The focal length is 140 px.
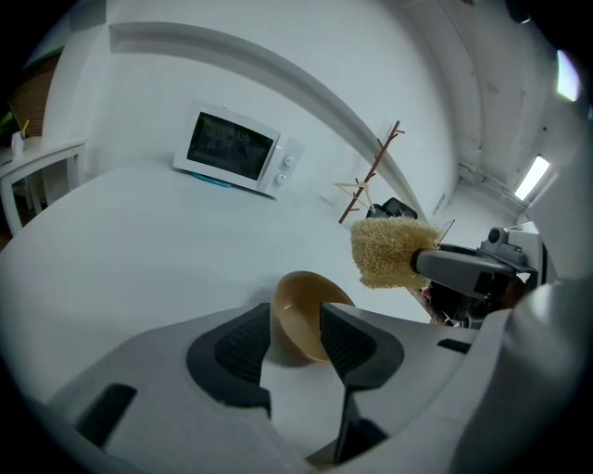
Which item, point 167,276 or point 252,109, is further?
point 252,109

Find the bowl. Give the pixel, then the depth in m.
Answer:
(305, 315), 0.181 m

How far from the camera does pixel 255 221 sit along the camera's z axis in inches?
13.87

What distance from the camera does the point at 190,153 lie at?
0.359 m

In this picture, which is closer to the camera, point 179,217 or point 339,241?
point 179,217

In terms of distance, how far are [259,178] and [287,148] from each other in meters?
0.151

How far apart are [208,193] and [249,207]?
12.7cm

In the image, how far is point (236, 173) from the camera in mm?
460

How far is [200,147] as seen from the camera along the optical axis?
364 millimetres

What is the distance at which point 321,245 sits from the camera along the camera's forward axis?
41.8cm

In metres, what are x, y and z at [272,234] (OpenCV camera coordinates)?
(-0.056, -0.003, 0.339)

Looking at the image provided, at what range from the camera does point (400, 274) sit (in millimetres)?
115

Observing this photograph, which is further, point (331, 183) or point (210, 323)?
point (331, 183)

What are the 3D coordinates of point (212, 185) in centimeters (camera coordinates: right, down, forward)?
(-28.2, -17.1, 41.9)

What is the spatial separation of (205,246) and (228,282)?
0.257ft

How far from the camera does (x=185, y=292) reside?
13.2 cm

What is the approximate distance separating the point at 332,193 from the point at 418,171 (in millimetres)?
1284

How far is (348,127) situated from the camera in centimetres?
92.6
